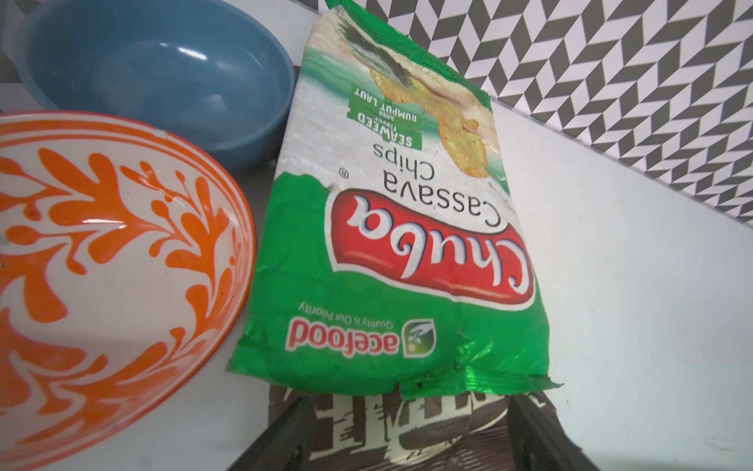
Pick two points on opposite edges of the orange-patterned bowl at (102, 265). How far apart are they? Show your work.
True size: about 12.6 cm
Edges: (127, 119), (127, 425)
Apparent size = 425 - 119 = 306 px
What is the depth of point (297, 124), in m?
0.147
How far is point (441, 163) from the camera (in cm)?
18.9
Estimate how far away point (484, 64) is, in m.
0.306
